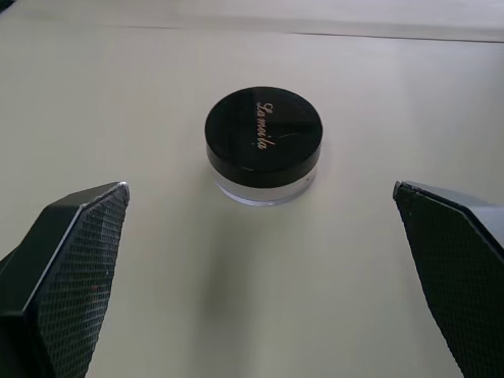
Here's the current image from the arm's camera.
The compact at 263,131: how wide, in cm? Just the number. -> 4.8
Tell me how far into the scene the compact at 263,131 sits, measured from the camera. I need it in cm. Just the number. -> 17.6
